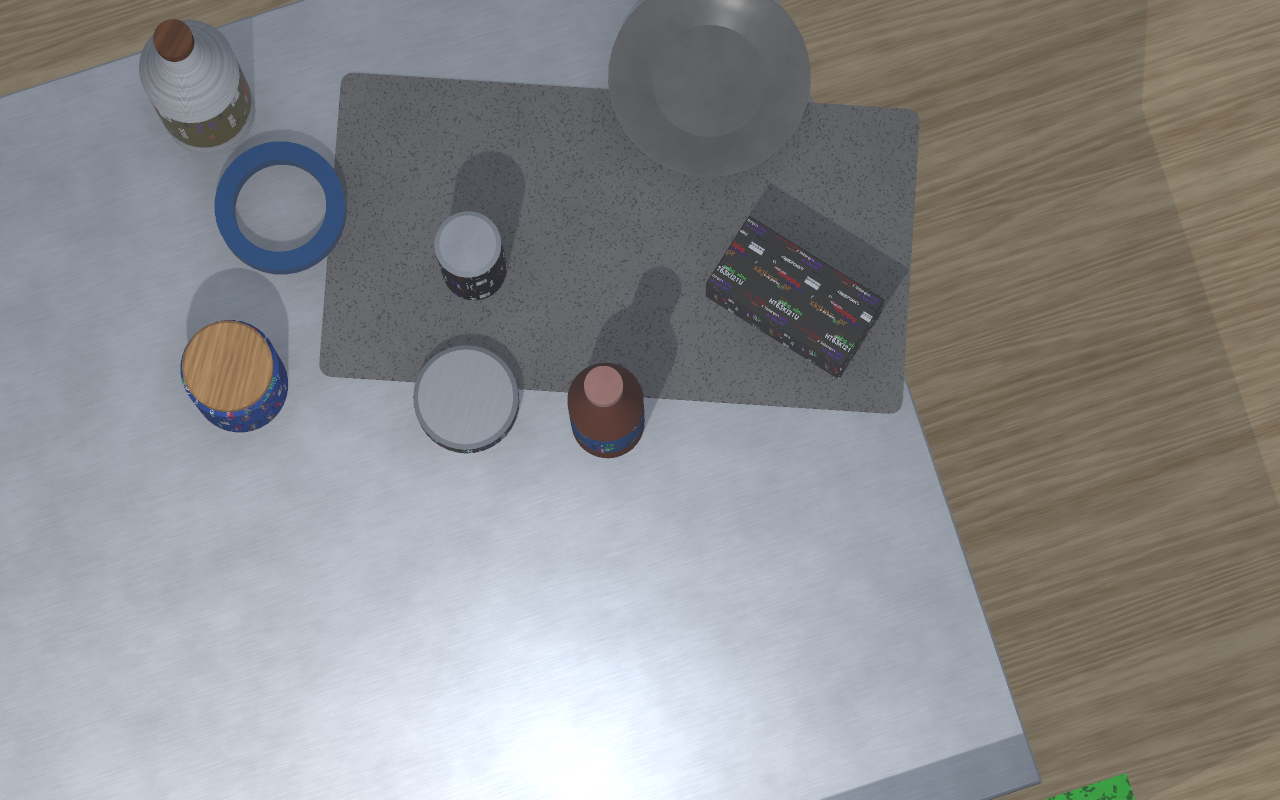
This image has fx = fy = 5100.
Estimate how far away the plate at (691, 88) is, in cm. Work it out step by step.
Actual size ≈ 16.3 cm
Edges: (609, 88), (809, 88)
Size in the image = 809 − 609 = 200 px
Distance from the camera = focal length × actual size / size in the image = 5100 × 16.3 / 200 = 415.6 cm
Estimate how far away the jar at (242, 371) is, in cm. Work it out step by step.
Actual size ≈ 7.6 cm
Edges: (193, 401), (275, 351)
Size in the image = √((275 − 193)² + (401 − 351)²) = 96 px
Distance from the camera = focal length × actual size / size in the image = 5100 × 7.6 / 96 = 403.8 cm
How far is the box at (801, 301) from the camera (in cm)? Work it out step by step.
Actual size ≈ 13.1 cm
Edges: (725, 254), (863, 340)
Size in the image = √((863 − 725)² + (340 − 254)²) = 163 px
Distance from the camera = focal length × actual size / size in the image = 5100 × 13.1 / 163 = 409.9 cm
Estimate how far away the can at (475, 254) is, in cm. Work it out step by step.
Actual size ≈ 5.2 cm
Edges: (439, 265), (502, 246)
Size in the image = √((502 − 439)² + (265 − 246)²) = 66 px
Distance from the camera = focal length × actual size / size in the image = 5100 × 5.2 / 66 = 401.8 cm
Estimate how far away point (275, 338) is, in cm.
416.5
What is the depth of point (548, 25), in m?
4.20
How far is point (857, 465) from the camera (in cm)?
414.8
